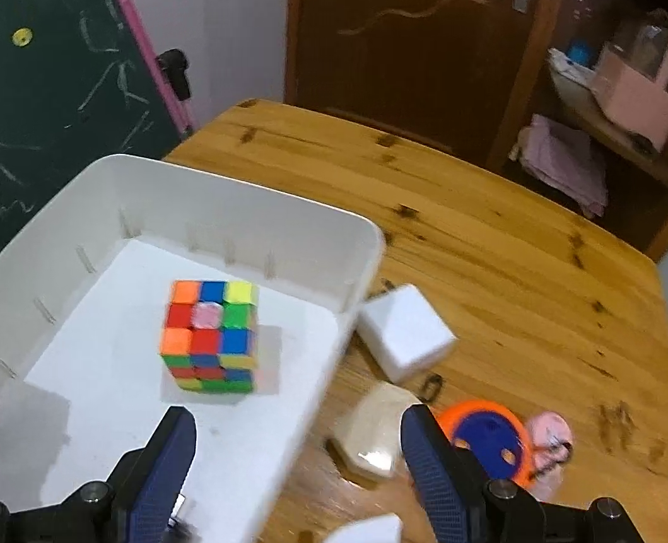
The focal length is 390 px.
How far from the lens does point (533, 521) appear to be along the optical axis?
0.195ft

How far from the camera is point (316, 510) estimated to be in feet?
0.679

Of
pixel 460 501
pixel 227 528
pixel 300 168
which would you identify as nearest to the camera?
pixel 460 501

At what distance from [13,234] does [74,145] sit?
15.8cm

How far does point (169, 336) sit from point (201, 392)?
0.187 feet

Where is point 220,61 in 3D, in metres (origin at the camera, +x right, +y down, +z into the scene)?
(-0.334, -0.663, 1.050)

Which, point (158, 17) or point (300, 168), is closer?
point (300, 168)

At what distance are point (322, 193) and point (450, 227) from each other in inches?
5.39

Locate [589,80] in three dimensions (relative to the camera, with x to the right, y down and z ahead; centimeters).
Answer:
(70.1, -53.5, 79.7)

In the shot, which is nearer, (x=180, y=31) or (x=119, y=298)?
(x=119, y=298)

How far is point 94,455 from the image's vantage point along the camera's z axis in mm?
205

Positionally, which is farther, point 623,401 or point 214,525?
point 623,401

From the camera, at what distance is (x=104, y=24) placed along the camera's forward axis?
44.7cm

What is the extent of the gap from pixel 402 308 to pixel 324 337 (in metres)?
0.061

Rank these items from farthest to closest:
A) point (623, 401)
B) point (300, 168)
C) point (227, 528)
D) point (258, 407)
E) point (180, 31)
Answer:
point (180, 31), point (300, 168), point (623, 401), point (258, 407), point (227, 528)

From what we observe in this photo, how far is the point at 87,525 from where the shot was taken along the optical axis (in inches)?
2.05

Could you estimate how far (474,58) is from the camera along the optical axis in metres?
1.109

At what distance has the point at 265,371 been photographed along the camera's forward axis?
264 millimetres

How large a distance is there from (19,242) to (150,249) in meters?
0.127

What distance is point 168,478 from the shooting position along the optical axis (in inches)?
3.19

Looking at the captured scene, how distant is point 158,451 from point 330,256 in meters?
0.218

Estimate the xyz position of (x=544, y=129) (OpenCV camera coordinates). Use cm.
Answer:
(64.0, -44.1, 100.5)

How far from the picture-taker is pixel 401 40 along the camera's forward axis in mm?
1172
